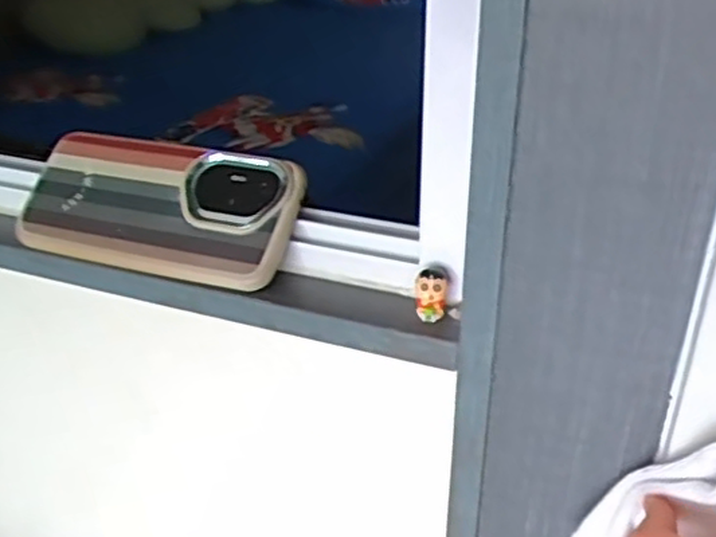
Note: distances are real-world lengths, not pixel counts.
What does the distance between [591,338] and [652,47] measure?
0.128 meters

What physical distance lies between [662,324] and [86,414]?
0.350 meters

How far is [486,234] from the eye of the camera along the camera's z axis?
33.2cm

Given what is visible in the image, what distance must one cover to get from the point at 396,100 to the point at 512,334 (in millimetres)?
1175

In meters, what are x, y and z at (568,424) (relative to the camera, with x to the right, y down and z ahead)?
(0.101, 0.075, 0.365)

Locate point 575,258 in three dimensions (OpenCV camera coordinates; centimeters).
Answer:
(9.2, -0.4, 32.3)

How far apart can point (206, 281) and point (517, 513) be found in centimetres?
20.4

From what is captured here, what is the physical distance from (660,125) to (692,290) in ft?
0.234

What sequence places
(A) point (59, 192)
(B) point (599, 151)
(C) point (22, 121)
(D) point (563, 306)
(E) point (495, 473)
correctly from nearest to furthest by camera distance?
(B) point (599, 151) < (D) point (563, 306) < (E) point (495, 473) < (A) point (59, 192) < (C) point (22, 121)

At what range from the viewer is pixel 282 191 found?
1.338 ft

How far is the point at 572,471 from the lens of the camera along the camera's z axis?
375 mm

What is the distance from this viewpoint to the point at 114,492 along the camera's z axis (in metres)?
0.513

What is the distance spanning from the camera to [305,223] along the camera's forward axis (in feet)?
1.355

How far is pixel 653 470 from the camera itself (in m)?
0.342

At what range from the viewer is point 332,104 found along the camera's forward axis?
1.418 metres

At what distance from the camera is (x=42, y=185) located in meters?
0.444

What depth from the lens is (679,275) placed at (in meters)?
0.310

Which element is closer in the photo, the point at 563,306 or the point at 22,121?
the point at 563,306

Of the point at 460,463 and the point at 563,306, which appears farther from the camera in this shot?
the point at 460,463

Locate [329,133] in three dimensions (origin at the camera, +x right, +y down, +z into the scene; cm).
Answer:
(-4.8, -22.9, 129.7)

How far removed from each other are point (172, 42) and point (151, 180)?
4.339ft

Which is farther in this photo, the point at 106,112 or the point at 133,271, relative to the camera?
the point at 106,112

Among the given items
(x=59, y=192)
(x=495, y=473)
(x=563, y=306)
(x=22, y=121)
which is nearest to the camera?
(x=563, y=306)
